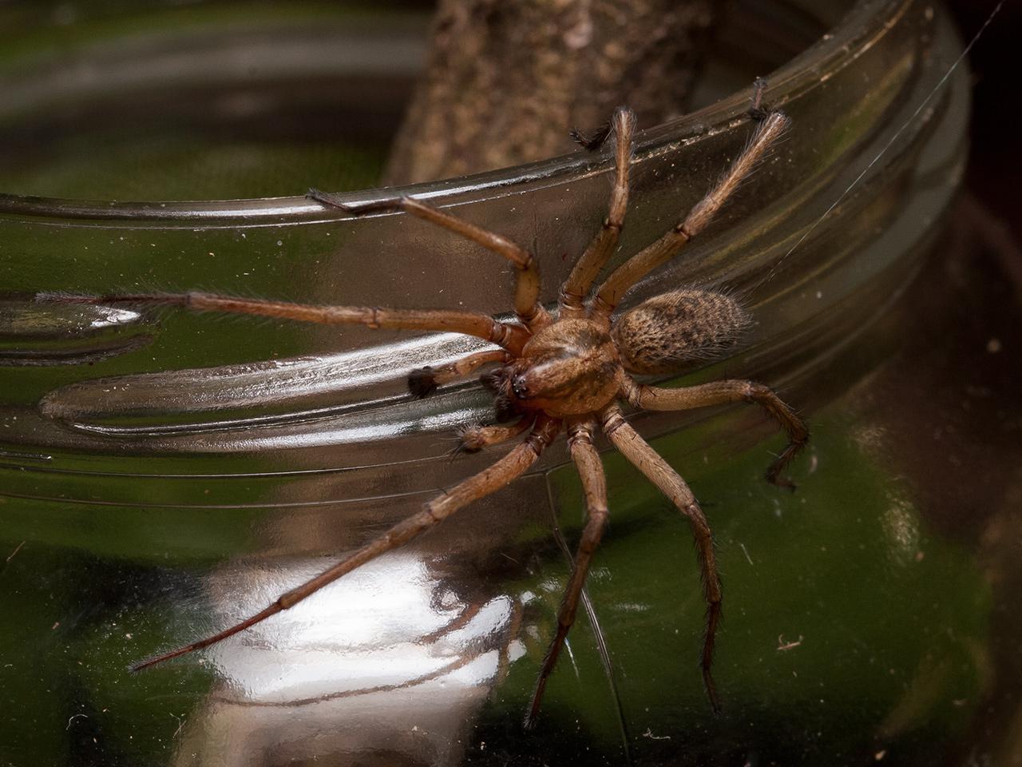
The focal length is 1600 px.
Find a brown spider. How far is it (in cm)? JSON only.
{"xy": [558, 372], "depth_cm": 7.9}
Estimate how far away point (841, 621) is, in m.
0.071
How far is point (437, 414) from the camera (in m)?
0.068
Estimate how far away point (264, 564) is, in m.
0.069
